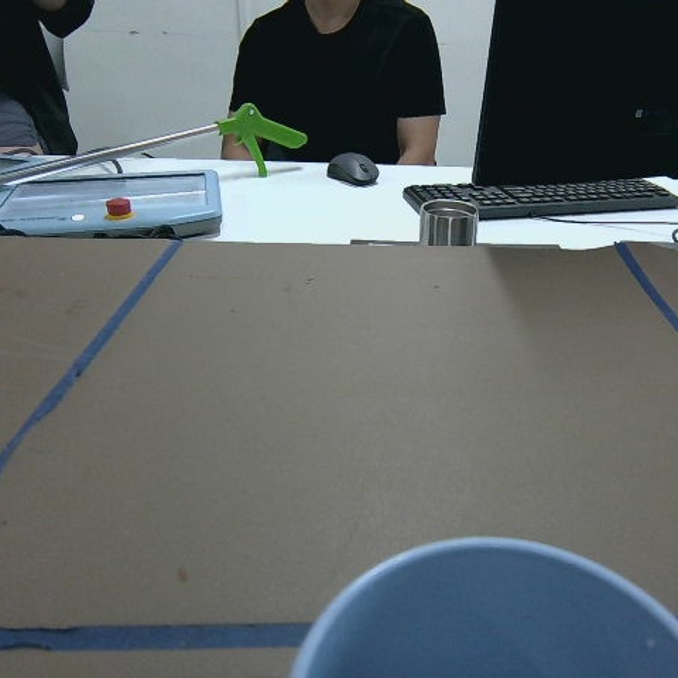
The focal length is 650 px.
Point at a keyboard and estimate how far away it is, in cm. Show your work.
Location: (620, 194)
Edge pixels: (409, 203), (677, 195)
Size in the image = √((677 − 409)² + (203 − 195)²) = 268 px
True size ≈ 45.1 cm
Depth = focal length × true size / size in the image = 650 × 45.1 / 268 = 109.4 cm
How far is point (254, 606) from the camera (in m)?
0.251
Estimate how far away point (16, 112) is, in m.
1.380
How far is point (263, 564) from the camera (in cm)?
26.9
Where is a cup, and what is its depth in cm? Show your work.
Location: (447, 219)
Edge pixels: (420, 222), (476, 222)
Size in the image = 476 − 420 = 56 px
True size ≈ 5.4 cm
Depth = focal length × true size / size in the image = 650 × 5.4 / 56 = 62.7 cm
